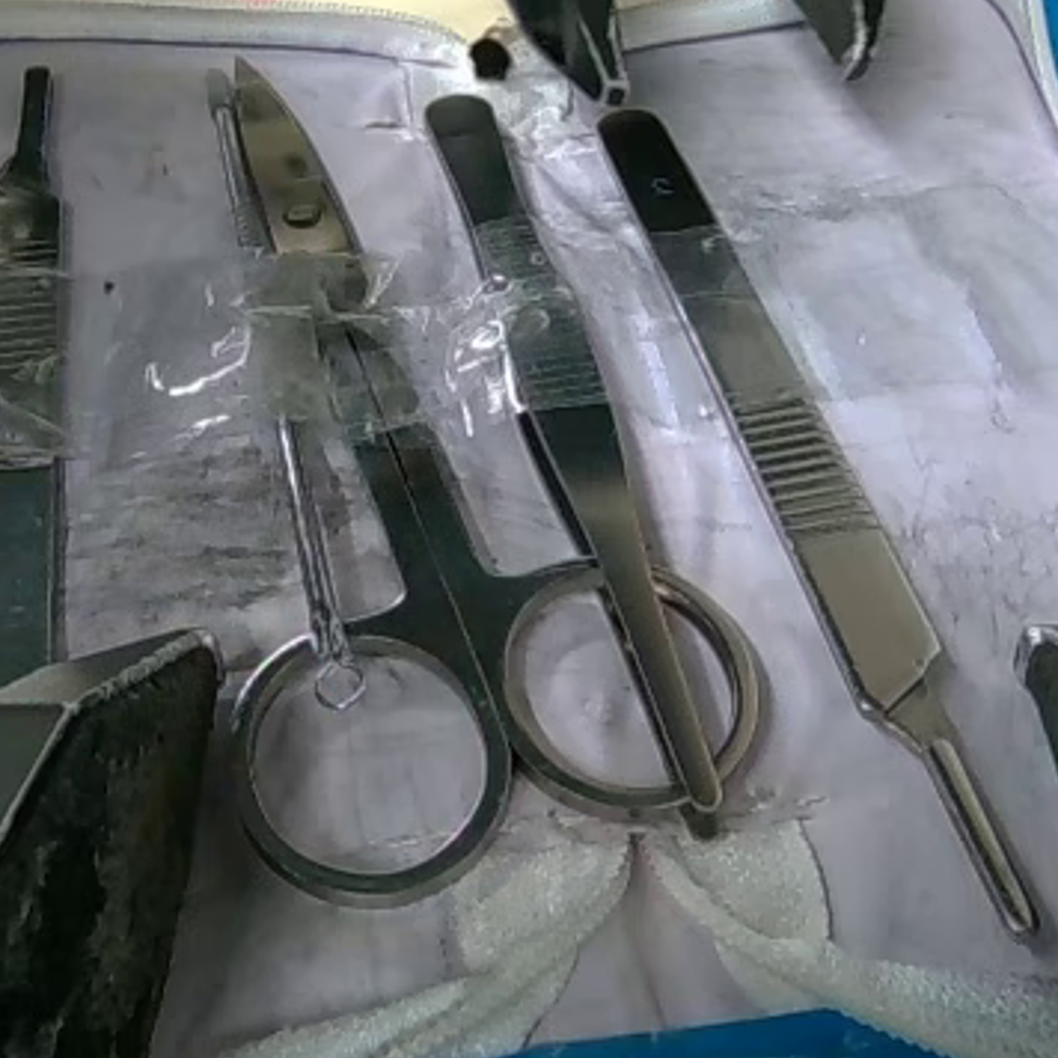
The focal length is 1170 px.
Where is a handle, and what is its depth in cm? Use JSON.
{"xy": [946, 765], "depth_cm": 9.9}
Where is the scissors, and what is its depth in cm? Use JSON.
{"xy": [459, 619], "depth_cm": 10.7}
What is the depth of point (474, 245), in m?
0.143
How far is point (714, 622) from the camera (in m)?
0.108
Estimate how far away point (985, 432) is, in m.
0.124
